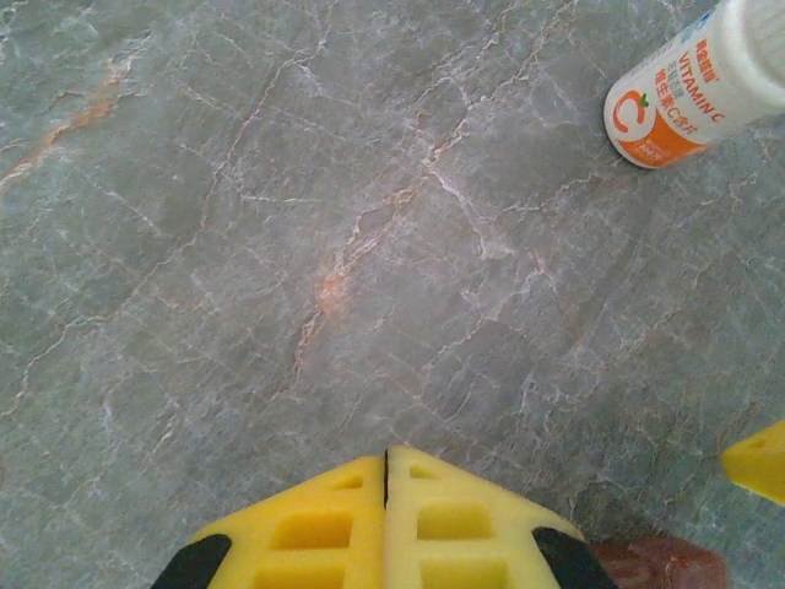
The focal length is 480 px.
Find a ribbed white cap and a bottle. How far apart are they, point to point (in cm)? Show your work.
Ribbed white cap: at (764, 42), depth ≈ 14.3 cm
Bottle: at (715, 79), depth ≈ 15.8 cm
Offset across the image ≈ 0.6 cm
Depth offset = 15.8 - 14.3 = 1.5 cm
Total distance = √(offset across the image² + depth offset²) = √(0.6² + 1.5²) = 1.6 cm
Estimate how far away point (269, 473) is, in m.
0.16
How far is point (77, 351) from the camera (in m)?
0.15
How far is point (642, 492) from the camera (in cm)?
19.4
